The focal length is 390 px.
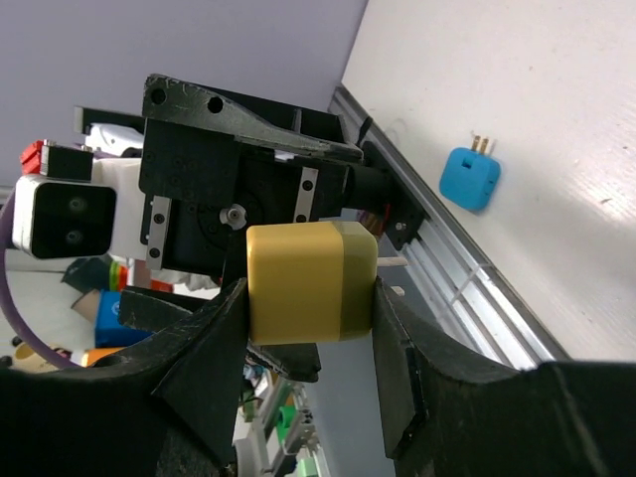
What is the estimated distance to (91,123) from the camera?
43.5 centimetres

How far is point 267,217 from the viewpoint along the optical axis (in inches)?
8.71

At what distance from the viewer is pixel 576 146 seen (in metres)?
0.318

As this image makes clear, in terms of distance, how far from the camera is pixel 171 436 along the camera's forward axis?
6.9 centimetres

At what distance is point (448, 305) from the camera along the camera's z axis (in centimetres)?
44.1

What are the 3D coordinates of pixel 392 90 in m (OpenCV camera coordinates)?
(0.099, -0.219, 0.585)

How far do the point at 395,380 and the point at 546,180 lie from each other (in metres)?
0.321

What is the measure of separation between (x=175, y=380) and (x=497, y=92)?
0.425 m

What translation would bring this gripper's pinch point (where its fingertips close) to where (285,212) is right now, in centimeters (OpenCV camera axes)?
(-1.7, -3.2, 7.3)

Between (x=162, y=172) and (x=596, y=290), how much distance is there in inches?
12.47

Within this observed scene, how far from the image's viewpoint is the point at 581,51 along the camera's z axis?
1.046 feet

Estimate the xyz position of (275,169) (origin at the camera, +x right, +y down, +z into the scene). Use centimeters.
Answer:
(-2.8, -3.7, 21.8)

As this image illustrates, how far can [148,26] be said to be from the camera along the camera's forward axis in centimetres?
61.3

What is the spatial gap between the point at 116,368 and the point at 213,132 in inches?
6.17

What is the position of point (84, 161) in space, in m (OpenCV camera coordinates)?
(-0.131, -0.041, 0.210)

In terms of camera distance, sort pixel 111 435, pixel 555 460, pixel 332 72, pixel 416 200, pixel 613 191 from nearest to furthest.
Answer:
pixel 555 460 → pixel 111 435 → pixel 613 191 → pixel 416 200 → pixel 332 72

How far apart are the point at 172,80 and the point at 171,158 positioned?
0.039 m

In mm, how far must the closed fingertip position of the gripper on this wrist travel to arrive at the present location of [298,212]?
78

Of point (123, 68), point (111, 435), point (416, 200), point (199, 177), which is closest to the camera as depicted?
point (111, 435)

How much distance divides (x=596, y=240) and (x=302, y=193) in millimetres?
238

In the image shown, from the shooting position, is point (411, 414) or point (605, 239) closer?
point (411, 414)

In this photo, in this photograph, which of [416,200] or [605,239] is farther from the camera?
[416,200]

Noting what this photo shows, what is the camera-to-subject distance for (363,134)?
0.636 metres

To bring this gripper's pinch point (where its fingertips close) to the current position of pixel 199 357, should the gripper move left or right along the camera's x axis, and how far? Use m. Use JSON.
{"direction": "left", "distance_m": 0.021}

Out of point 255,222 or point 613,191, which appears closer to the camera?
point 255,222

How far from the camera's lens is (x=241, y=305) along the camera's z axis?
120 millimetres

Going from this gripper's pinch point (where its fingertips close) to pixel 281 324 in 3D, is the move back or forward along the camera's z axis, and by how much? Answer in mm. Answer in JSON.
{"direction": "back", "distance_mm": 18}
